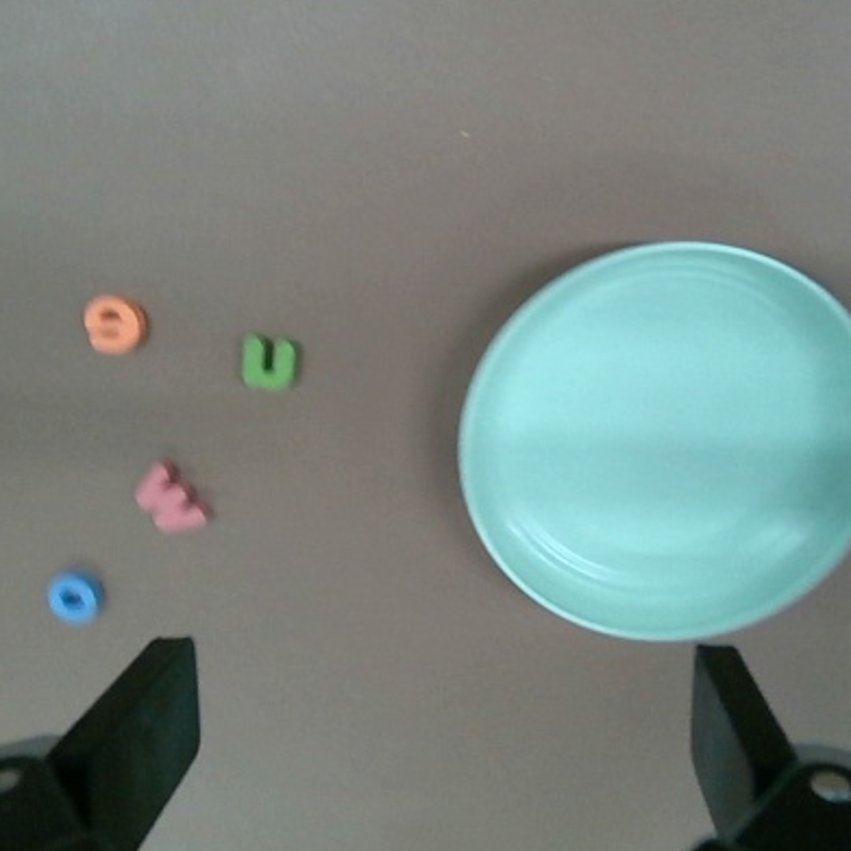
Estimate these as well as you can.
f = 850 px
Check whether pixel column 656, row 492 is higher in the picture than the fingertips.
Yes
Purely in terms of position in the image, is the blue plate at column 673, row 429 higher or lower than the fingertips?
Higher
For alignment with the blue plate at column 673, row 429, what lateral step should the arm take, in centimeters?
Right: 9.4 cm
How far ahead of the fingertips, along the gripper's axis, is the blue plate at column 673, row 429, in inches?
Roughly 9.7 in
